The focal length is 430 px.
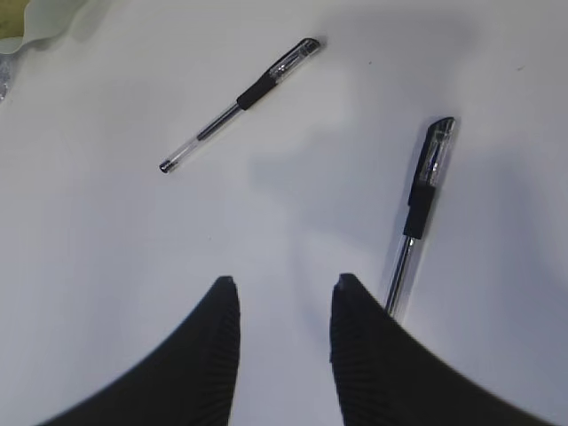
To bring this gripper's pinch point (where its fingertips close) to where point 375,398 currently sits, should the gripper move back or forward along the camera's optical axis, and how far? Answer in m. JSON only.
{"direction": "back", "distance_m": 0.051}

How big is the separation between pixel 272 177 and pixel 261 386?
13.8 centimetres

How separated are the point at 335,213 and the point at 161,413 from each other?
21.8 centimetres

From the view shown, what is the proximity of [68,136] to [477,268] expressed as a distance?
36.6cm

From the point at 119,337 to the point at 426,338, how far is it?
243mm

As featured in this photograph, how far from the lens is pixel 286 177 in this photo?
0.293 metres

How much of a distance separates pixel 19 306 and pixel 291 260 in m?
0.300

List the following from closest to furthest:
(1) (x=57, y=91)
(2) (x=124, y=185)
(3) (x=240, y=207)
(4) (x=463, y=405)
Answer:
(4) (x=463, y=405) → (3) (x=240, y=207) → (2) (x=124, y=185) → (1) (x=57, y=91)

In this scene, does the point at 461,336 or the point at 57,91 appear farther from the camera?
the point at 57,91

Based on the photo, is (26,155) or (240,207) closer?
(240,207)

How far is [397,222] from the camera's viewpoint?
0.254m

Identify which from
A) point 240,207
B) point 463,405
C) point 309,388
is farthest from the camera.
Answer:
point 240,207

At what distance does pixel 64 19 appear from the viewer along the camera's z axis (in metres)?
0.413

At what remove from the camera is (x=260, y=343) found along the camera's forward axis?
0.956 ft

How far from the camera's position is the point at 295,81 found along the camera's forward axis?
0.296 m

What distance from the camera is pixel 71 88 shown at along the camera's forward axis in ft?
1.361

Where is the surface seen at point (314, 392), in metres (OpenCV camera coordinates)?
(0.018, 0.121, 0.270)

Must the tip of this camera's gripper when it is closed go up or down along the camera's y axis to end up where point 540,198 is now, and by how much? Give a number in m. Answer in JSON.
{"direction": "up", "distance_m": 0.024}

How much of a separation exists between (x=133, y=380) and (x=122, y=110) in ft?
1.128

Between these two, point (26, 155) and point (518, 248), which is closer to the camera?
point (518, 248)

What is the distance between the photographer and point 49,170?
1.380 ft

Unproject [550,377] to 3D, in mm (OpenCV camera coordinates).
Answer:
(128, 87, 211)

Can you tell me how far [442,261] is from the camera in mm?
240

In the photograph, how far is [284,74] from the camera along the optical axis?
299 millimetres

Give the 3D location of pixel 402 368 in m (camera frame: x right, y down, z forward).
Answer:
(0.020, 0.029, 0.074)

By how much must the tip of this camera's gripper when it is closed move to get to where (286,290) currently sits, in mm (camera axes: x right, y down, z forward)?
(1, 36, 164)

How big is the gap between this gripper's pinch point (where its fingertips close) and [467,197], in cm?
15.5
